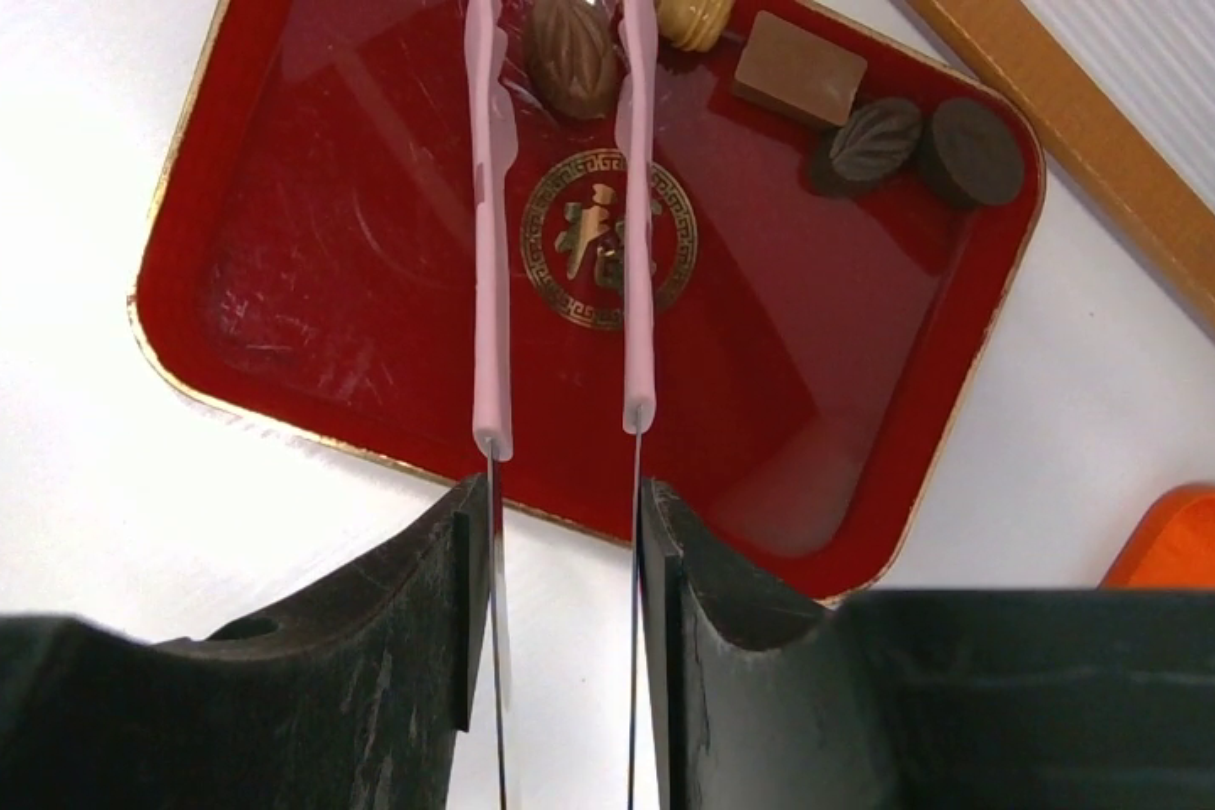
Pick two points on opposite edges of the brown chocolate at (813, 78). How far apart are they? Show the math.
Actual size: about 3.6 cm
Opposite edges: (742, 50), (854, 94)
Size in pixels = sqrt((854 - 742)^2 + (94 - 50)^2) = 120 px
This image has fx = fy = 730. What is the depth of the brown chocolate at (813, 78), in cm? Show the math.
Distance = focal length * actual size / size in pixels = 730 * 3.6 / 120 = 21.9 cm
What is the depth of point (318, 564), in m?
0.231
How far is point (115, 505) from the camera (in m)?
0.222
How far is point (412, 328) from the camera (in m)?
0.224
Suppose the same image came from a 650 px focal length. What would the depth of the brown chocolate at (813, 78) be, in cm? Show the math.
Distance = focal length * actual size / size in pixels = 650 * 3.6 / 120 = 19.5 cm
